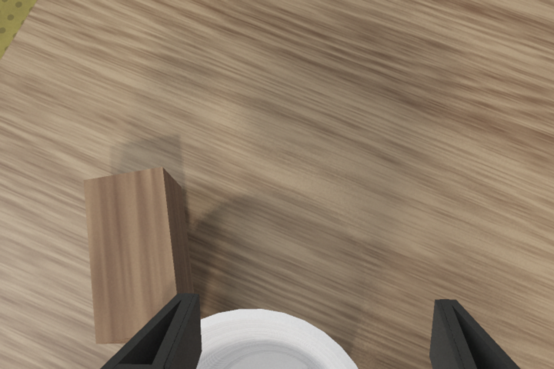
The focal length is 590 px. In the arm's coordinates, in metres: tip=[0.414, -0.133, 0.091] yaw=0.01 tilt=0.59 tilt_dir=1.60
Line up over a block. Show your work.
Block: pixel (135, 250)
Going straight down, the gripper lands at: (319, 330)
Error right in the image ≈ -0.077 m
Error up in the image ≈ 0.031 m
Image right, in the arm's axes = (cos(yaw), sin(yaw)) = (cos(0.01), sin(0.01)) = (1.000, 0.010)
Image up, in the arm's axes = (-sin(yaw), cos(yaw)) = (-0.010, 1.000)
Move = error right × image right + error up × image up = -0.077 × (1.000, 0.010) + 0.031 × (-0.010, 1.000) = (-0.077, 0.030) m
Goal = tip + move = (0.414, -0.133) + (-0.077, 0.030) = (0.337, -0.103) m
Distance to move = √((-0.077)² + 0.030²) = 0.083 m
Already lined up (within 0.02 m)? 0.083 ≥ 0.02, so no
